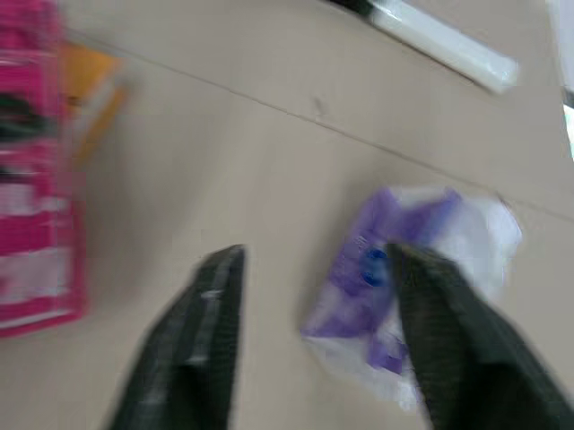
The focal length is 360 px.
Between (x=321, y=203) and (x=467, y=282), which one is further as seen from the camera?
(x=321, y=203)

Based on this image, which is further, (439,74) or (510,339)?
(439,74)

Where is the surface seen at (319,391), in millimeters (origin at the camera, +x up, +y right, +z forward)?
(-100, 21, 198)

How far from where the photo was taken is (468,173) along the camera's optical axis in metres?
0.330

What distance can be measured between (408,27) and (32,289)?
42.4 centimetres

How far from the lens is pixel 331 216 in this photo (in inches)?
10.51

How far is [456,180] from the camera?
32.1cm

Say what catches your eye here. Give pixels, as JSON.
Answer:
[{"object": "purple tissue pack", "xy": [355, 279]}]

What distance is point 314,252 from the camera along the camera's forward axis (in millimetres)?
250

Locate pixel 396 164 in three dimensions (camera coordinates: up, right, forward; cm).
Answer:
(4.5, 10.1, 31.2)

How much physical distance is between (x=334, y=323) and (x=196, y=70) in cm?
23.1

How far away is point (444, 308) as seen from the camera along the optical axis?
0.070 metres

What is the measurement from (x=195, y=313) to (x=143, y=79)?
0.855ft

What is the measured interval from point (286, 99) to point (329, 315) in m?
0.188

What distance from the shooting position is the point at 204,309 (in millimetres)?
69

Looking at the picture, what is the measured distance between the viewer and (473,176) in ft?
1.081

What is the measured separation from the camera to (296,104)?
31.2cm

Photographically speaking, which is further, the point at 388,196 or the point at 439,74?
the point at 439,74
